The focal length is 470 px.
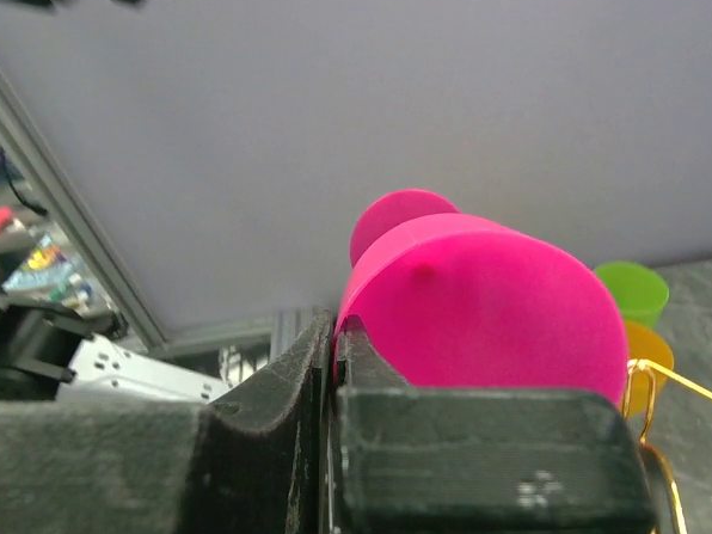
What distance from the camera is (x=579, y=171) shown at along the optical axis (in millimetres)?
680

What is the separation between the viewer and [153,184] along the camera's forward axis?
65.0 cm

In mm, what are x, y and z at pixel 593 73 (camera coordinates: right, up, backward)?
(300, 245, -587)

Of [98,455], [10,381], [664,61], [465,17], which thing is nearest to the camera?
[98,455]

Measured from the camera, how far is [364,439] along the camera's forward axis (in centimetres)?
3.3

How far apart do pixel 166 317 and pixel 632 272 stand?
2.354 ft

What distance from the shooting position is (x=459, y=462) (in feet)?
0.106

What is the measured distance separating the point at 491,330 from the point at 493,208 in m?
0.567

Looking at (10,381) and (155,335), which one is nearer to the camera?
(10,381)

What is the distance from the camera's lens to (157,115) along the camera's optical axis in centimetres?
58.9

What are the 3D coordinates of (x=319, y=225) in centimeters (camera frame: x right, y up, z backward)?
(-5.5, 6.3, -71.1)

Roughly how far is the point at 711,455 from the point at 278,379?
0.659 metres

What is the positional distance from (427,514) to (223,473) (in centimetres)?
2.0

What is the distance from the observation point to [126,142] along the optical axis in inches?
23.99

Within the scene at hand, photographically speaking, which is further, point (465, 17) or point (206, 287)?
point (206, 287)

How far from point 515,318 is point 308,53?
47.9cm

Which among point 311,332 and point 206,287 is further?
point 206,287

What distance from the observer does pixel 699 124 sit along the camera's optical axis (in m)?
0.645

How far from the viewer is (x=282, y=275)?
773mm

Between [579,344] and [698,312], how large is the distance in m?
0.703

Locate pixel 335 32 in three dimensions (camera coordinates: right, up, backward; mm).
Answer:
(-24, 269, -537)

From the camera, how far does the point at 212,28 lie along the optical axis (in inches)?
20.70

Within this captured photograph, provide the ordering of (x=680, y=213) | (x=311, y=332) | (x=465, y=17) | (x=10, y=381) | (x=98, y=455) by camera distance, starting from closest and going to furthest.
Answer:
(x=98, y=455) < (x=311, y=332) < (x=10, y=381) < (x=465, y=17) < (x=680, y=213)
